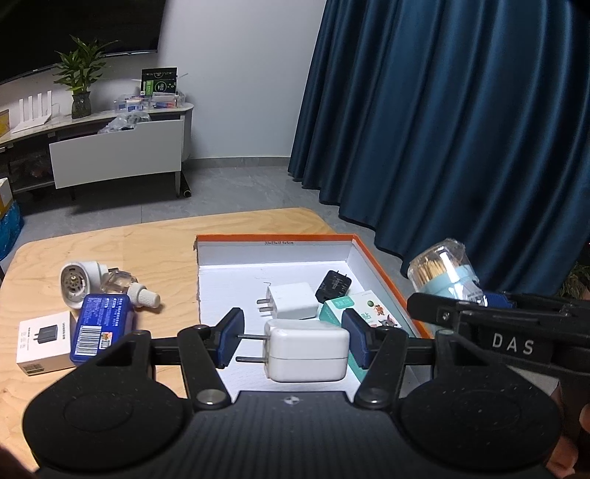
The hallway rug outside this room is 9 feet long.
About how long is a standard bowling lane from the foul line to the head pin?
A standard bowling lane is about 60 feet, or 18.3 metres, from the foul line to the head pin.
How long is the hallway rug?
The hallway rug is 9 feet long.
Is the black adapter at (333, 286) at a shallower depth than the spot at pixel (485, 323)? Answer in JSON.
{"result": false}
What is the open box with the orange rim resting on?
The open box with the orange rim is on the wooden table.
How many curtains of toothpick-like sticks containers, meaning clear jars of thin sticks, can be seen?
Just one
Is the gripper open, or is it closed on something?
Closed on a white plug adapter
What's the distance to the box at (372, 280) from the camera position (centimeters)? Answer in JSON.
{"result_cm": 35.0}
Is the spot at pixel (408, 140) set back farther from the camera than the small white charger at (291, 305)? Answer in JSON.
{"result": true}
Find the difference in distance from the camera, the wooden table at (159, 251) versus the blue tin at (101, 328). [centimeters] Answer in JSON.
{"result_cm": 15.1}
